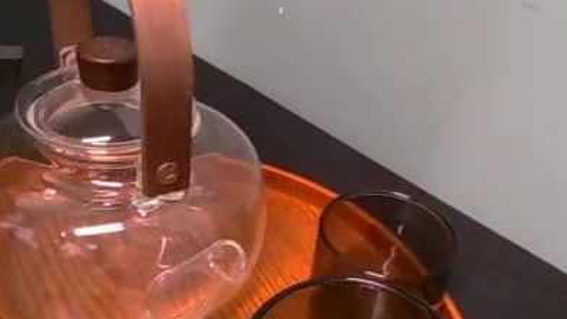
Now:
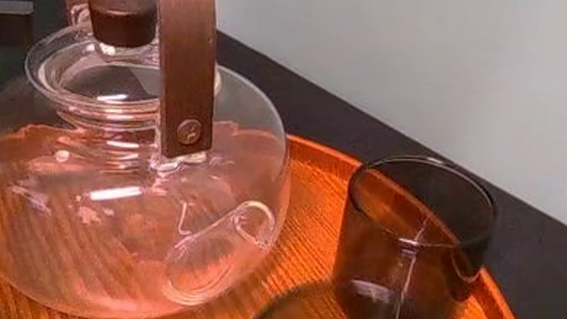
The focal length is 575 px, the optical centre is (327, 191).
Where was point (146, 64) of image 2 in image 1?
[129, 106]
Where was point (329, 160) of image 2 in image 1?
[306, 191]
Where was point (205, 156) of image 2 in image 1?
[184, 194]
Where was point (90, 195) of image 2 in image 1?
[75, 232]
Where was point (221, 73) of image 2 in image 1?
[201, 111]
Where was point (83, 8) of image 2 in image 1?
[70, 50]
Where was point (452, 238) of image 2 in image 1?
[419, 266]
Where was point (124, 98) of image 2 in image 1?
[108, 139]
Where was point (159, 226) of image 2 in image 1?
[141, 255]
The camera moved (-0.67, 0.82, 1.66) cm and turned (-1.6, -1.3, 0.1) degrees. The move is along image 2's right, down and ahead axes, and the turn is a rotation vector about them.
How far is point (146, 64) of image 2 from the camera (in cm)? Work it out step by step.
Match in image 1: (129, 106)
Lens distortion: small
Corrected for the turn = (129, 106) rotated by (1.6, 1.3, -0.1) degrees = (142, 91)
Shift in y = 91 - 64 = 27 px
Pixels from centre = 91 - 191 = -100 px
Depth = (focal length * move down - pixels from centre * move ahead) / shift = (575 * 0.82 - (-100) * 1.66) / 27 = (471.5 - (-166)) / 27 = 637.5 / 27 = 23.6 cm
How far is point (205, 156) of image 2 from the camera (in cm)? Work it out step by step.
Match in image 1: (184, 194)
Lens distortion: small
Corrected for the turn = (184, 194) rotated by (1.6, 1.3, -0.1) degrees = (198, 178)
Shift in y = 178 - 156 = 22 px
Pixels from centre = 178 - 191 = -13 px
Depth = (focal length * move down - pixels from centre * move ahead) / shift = (575 * 0.82 - (-13) * 1.66) / 22 = (471.5 - (-21.58)) / 22 = 493.08 / 22 = 22.4 cm
